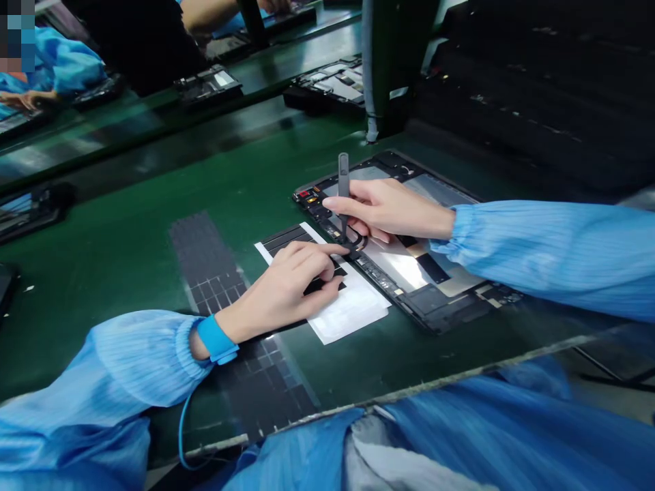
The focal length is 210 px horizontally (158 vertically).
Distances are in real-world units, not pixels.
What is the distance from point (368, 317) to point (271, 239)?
0.485ft

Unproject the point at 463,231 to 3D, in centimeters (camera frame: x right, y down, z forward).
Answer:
(9.6, -1.3, 16.9)

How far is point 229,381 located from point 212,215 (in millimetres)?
263

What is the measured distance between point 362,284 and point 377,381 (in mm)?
103

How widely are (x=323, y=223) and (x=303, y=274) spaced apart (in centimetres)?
10.4

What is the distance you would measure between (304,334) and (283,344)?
2.4cm

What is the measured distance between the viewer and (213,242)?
0.27 m

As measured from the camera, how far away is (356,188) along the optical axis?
20.6 centimetres

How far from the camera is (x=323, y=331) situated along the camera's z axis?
0.633 feet

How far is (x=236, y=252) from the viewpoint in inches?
10.10

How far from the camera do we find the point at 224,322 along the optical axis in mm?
176

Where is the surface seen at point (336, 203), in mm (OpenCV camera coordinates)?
(7, -52, 203)

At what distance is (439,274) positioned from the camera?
0.21 m

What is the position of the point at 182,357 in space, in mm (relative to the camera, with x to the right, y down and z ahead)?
(-113, 117, 150)

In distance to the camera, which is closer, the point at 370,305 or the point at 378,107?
the point at 370,305

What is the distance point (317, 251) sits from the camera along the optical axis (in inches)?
7.06

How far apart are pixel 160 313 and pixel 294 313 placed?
14.2cm

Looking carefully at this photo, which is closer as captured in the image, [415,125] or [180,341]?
[180,341]

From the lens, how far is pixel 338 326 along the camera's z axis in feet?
0.64

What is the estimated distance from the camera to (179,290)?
0.23 m
